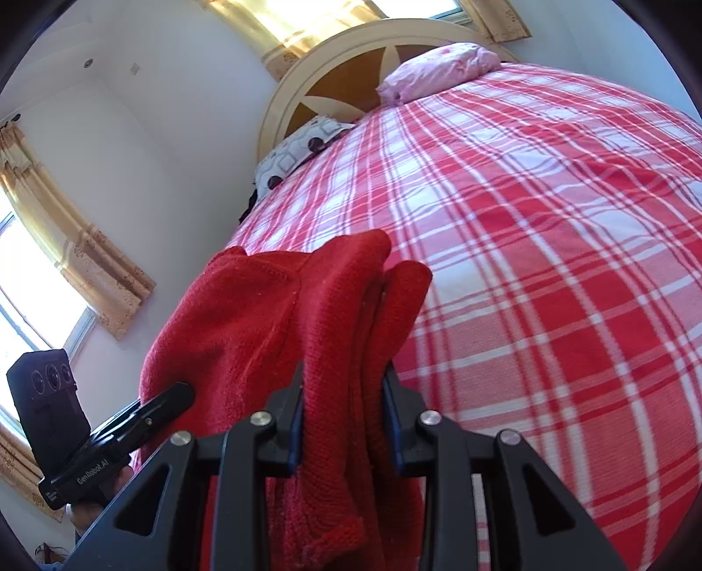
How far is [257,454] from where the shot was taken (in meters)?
0.07

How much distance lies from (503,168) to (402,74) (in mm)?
1006

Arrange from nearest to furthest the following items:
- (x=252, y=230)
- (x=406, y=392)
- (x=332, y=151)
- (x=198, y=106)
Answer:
(x=406, y=392), (x=252, y=230), (x=332, y=151), (x=198, y=106)

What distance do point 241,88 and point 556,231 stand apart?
193.7cm

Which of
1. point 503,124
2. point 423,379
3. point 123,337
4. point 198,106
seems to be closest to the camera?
point 423,379

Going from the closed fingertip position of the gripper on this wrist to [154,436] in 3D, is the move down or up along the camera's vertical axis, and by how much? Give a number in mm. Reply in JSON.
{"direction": "down", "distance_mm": 54}

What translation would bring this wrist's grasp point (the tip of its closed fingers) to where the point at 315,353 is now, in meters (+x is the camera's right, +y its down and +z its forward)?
(-0.011, -0.017, -0.031)

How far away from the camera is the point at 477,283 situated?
19.9 centimetres

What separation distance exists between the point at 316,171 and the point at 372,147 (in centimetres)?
25.7

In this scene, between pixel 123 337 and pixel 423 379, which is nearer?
pixel 423 379

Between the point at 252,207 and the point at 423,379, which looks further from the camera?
the point at 252,207

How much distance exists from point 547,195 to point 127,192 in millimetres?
2127

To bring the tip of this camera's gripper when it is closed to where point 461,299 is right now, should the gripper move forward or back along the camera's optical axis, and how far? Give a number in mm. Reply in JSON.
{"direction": "forward", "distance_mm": 70}

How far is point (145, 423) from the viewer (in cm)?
12.5

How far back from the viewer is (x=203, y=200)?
1.87m

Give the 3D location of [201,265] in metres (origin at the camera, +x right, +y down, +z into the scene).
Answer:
(-1.030, -0.258, 1.755)

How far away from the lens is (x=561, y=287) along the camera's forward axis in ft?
0.47

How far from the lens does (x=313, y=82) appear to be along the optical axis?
1.20 metres

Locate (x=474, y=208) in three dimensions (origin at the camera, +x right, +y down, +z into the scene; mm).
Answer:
(143, -100, 257)

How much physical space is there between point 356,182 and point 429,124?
0.873 feet

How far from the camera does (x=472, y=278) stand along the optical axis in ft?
0.67

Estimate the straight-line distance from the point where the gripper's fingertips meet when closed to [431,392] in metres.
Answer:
0.07

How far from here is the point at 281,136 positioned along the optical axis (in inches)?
59.29

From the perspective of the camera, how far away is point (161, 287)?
145.8 centimetres

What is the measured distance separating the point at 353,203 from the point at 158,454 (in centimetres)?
47.0

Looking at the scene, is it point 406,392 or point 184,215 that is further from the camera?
point 184,215

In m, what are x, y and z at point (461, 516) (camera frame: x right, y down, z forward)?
(0.026, 0.047, 0.040)
